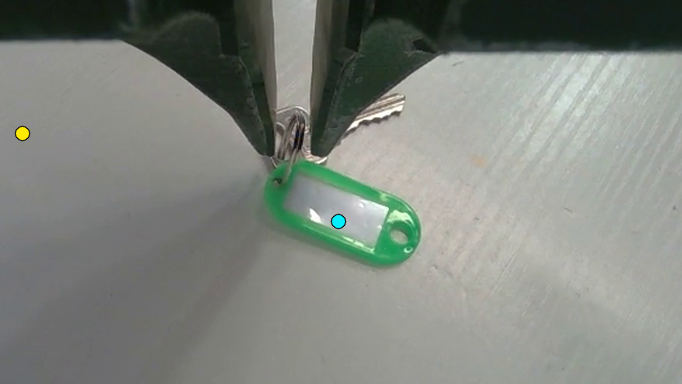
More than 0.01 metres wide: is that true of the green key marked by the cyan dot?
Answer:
yep
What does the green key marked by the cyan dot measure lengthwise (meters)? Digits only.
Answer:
0.049
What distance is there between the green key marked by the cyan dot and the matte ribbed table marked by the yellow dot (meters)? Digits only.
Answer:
0.107
